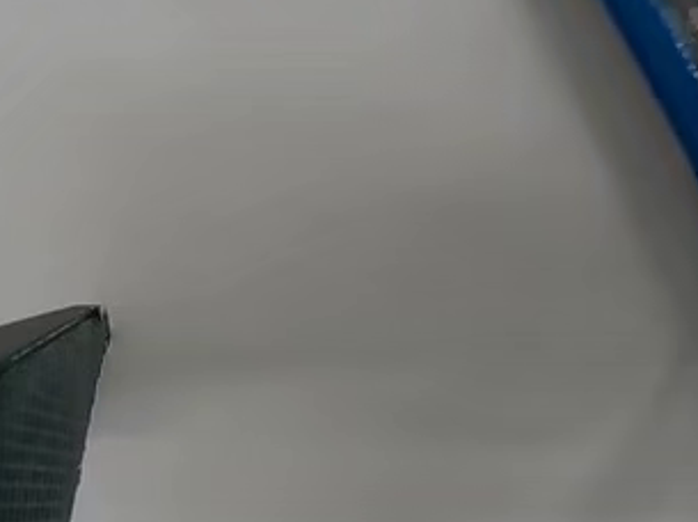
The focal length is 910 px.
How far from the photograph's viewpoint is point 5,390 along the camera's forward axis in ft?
0.243

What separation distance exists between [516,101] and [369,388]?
0.037 m

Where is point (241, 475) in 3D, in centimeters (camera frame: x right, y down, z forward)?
(-1.2, 2.4, 10.0)

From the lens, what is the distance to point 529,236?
103mm

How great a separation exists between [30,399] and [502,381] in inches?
1.99

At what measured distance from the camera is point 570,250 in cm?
10.3

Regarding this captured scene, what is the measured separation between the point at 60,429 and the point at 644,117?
7.2 cm

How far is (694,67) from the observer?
9.4 centimetres

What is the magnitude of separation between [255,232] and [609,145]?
0.136 feet

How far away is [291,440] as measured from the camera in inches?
3.98

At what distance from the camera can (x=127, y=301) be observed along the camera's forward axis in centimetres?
10.2

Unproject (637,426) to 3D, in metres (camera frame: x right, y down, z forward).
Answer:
(0.033, 0.019, 0.101)

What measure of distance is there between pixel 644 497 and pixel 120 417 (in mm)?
59

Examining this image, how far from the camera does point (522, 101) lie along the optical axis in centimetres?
10.4

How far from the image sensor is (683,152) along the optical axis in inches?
3.94

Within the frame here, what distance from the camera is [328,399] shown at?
0.333ft

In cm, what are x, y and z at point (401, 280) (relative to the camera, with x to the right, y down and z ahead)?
(0.6, 0.2, 10.3)

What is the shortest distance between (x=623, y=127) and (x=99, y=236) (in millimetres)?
61
